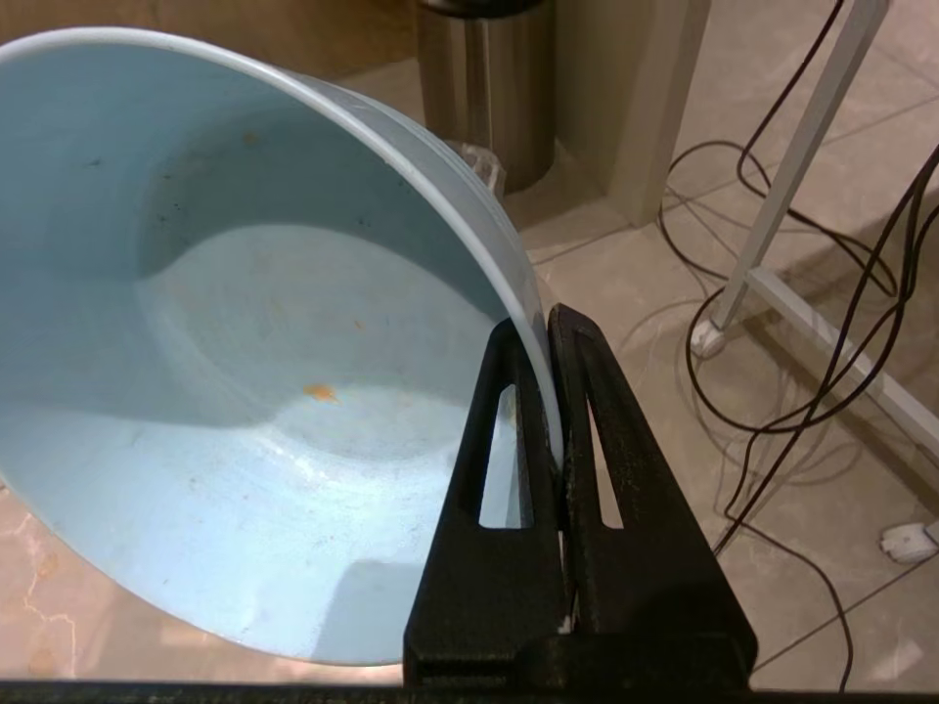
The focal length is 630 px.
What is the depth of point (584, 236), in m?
1.002
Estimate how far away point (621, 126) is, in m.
0.925
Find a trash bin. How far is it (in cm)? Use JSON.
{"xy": [484, 37], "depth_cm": 83.3}
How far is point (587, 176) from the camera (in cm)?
106.8
